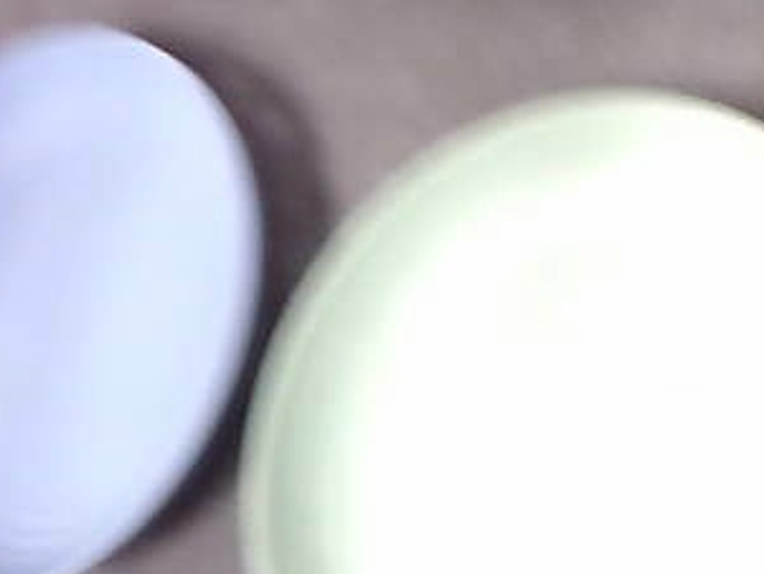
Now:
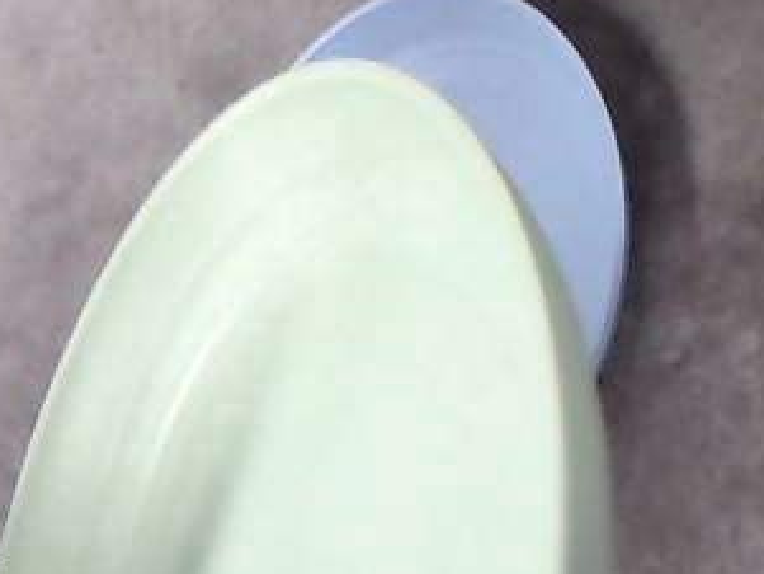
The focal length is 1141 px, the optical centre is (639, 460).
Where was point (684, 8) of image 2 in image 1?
[312, 49]
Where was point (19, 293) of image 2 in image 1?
out of view
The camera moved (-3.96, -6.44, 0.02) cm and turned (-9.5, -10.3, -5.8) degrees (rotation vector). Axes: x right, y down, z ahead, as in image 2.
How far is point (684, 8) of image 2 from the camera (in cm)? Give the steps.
In image 1: (312, 49)
Lens distortion: small
Corrected for the turn = (312, 49) rotated by (9.5, 10.3, 5.8) degrees = (563, -186)
Shift in y = -186 - 8 = -194 px
Pixels from centre = -186 - 460 = -646 px
Depth = (focal length × move down - pixels from centre × move ahead) / shift = (1141 × (-6.44) - (-646) × 0.02) / (-194) = (-7348.04 - (-12.92)) / (-194) = -7335.12 / (-194) = 37.8 cm
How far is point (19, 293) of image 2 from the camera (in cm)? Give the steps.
In image 1: out of view, so can't triangulate
Depth by eye ≈ 57.9 cm
